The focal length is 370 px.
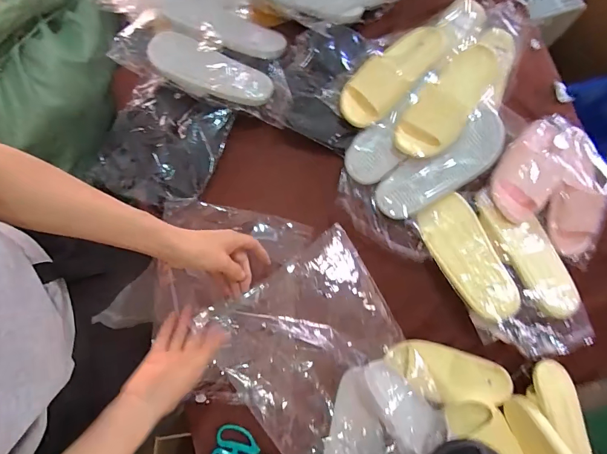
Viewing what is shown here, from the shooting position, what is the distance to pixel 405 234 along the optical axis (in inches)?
29.38

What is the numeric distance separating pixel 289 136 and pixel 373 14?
0.36 m

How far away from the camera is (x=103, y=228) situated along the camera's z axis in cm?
39.4

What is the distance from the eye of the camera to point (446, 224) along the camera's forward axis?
0.75 meters

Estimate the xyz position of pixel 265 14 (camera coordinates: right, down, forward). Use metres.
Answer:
(-0.095, -0.528, 0.924)

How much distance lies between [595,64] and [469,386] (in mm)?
1254

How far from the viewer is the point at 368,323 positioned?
1.866ft

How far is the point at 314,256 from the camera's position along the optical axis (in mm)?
575

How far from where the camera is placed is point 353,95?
2.421 feet

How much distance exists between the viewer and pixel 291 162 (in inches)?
31.50

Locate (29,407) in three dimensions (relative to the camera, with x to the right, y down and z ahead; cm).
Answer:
(-22.6, 14.9, 30.7)

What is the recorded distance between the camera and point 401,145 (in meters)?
0.73

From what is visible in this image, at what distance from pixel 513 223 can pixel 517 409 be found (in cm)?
34.2

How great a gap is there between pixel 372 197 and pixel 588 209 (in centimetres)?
45.3

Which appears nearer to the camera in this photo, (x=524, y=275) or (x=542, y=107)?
(x=524, y=275)

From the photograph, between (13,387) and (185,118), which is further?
(185,118)

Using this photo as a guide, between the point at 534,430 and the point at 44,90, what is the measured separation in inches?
45.92

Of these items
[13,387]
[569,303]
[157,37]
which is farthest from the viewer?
[157,37]

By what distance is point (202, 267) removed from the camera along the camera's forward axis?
45.5 cm

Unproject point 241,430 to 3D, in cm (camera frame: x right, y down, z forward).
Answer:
(-12.1, 39.8, 72.7)

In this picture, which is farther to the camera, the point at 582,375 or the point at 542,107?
the point at 542,107

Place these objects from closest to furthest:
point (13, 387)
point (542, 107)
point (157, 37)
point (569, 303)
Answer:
point (13, 387) → point (569, 303) → point (157, 37) → point (542, 107)

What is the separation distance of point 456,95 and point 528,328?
46.3cm
